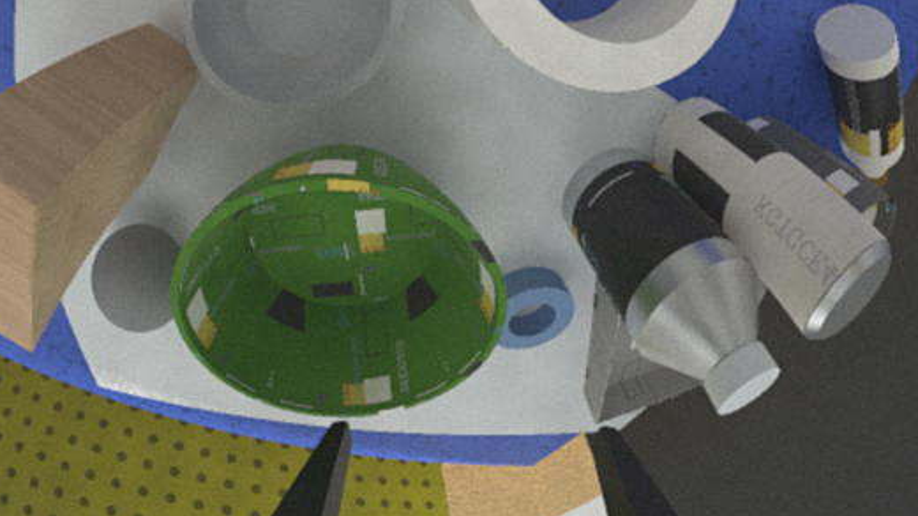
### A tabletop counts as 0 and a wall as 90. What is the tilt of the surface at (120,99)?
90 deg

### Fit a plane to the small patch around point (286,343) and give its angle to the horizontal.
74 deg

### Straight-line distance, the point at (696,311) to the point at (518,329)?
146 mm

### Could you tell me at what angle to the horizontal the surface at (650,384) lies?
90 deg

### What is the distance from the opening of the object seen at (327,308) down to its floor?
65 mm

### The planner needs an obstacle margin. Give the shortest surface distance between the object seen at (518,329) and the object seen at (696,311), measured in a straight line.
29 mm

